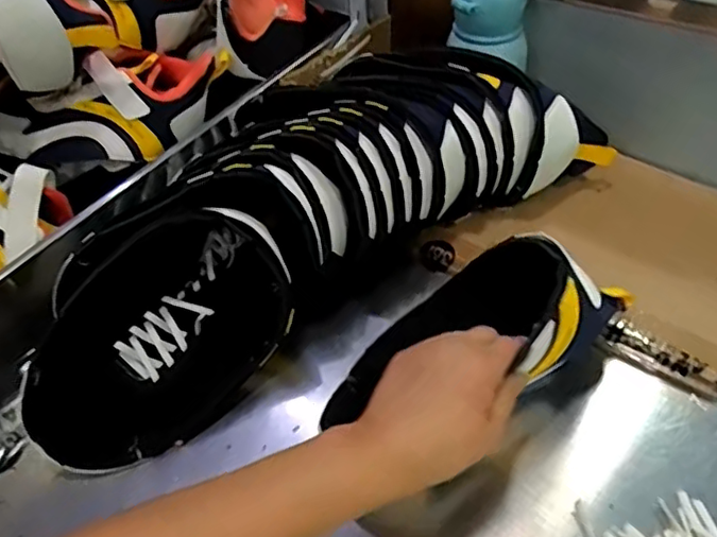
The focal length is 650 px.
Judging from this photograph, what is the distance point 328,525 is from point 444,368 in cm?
11.0

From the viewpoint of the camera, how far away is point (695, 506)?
0.435 metres

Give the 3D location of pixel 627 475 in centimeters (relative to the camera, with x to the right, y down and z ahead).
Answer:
(18.6, 14.3, 45.0)

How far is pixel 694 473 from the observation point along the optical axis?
0.450m

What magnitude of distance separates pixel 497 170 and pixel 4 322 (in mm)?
456

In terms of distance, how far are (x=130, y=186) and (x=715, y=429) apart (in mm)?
508

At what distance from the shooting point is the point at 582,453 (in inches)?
18.15

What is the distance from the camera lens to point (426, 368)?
397mm

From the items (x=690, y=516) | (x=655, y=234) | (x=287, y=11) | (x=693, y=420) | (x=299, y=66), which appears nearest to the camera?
(x=690, y=516)

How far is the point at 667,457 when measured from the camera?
18.00 inches

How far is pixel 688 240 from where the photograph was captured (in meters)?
0.603

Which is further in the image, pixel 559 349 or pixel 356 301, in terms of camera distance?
pixel 356 301

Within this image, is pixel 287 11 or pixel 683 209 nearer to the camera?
pixel 683 209

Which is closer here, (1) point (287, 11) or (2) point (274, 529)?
(2) point (274, 529)

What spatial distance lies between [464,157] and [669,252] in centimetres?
21.4

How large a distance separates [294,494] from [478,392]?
118mm

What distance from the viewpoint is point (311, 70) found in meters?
0.689

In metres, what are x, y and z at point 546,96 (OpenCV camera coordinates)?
(0.167, -0.154, 0.570)

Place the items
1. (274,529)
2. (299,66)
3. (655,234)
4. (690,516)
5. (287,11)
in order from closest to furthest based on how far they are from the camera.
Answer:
1. (274,529)
2. (690,516)
3. (655,234)
4. (299,66)
5. (287,11)

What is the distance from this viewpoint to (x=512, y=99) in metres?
0.562

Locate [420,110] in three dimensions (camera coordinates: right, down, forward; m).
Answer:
(0.053, -0.135, 0.550)

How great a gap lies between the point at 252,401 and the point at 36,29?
358 millimetres

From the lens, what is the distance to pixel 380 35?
774mm
